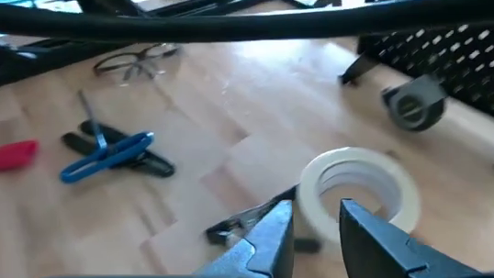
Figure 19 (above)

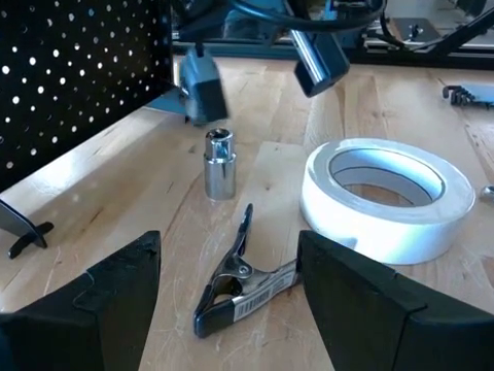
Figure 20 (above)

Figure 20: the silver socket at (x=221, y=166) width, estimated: 1 inch
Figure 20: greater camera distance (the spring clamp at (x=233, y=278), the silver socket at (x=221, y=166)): the silver socket
